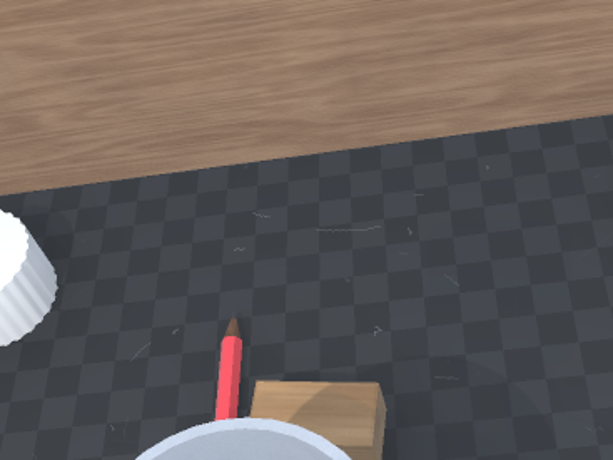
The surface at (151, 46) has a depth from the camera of 29.8 inches.
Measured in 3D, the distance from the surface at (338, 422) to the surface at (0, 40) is 20.5 inches.
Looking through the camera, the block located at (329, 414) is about 13.4 inches away.
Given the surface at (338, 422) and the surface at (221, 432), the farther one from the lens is the surface at (338, 422).
